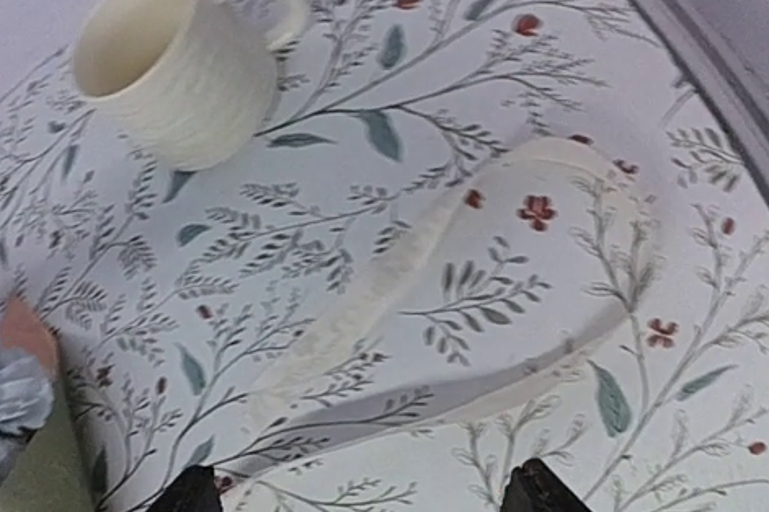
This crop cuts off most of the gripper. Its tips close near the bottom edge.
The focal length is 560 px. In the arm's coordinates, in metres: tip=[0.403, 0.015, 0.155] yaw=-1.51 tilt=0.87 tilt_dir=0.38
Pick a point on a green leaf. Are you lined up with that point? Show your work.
Green leaf: at (611, 401)
Going straight down, the gripper lands at: (480, 440)
Gap right in the image ≈ 0.058 m
Gap up in the image ≈ 0.012 m
Image right, in the arm's axes = (cos(yaw), sin(yaw)) = (cos(-1.51), sin(-1.51)) = (0.061, -0.998)
Image up, in the arm's axes = (-sin(yaw), cos(yaw)) = (0.998, 0.061)
Move = gap right × image right + gap up × image up = 0.058 × (0.061, -0.998) + 0.012 × (0.998, 0.061) = (0.016, -0.057) m
Target = tip + move = (0.403, 0.015) + (0.016, -0.057) = (0.419, -0.042) m
Distance to move = √(0.016² + (-0.057)²) = 0.059 m
Lined up (within 0.02 m)? 0.059 ≥ 0.02, so no
